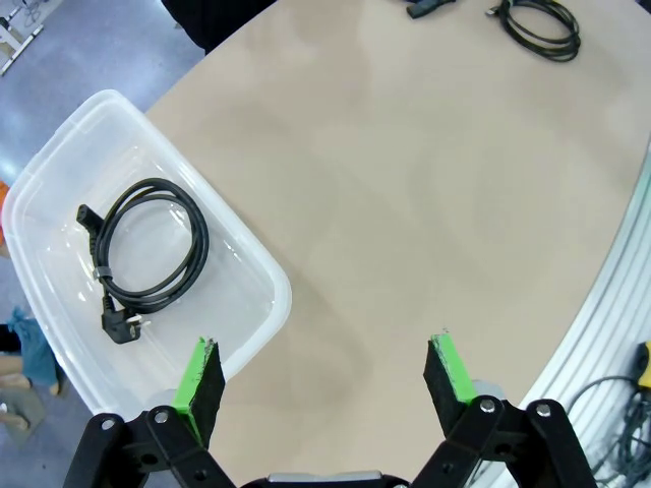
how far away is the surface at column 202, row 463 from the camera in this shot The camera is 7.4 centimeters from the surface at column 202, row 463.
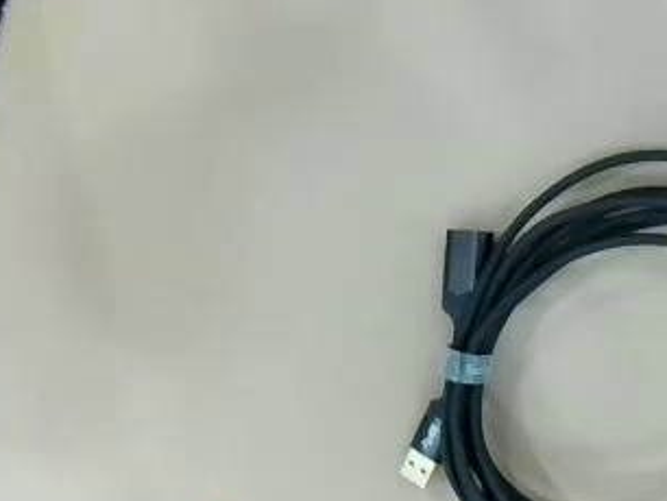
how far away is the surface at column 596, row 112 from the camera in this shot The camera is 27.1 centimeters from the surface at column 596, row 112.
